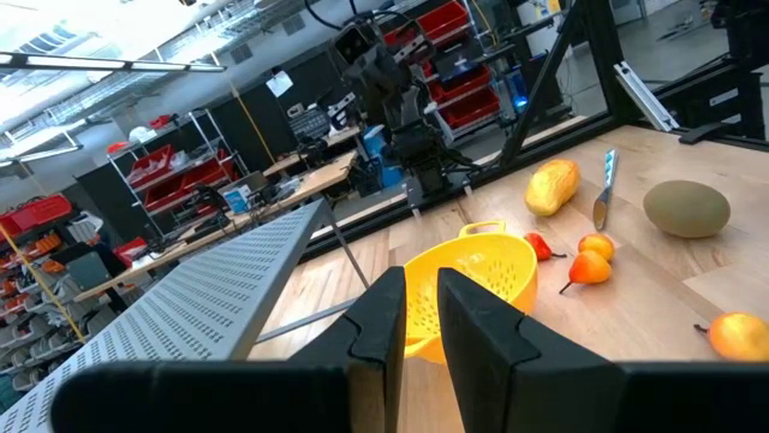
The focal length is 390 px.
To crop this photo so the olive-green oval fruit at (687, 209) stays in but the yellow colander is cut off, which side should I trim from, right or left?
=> left
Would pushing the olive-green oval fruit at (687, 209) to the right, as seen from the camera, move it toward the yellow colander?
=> no
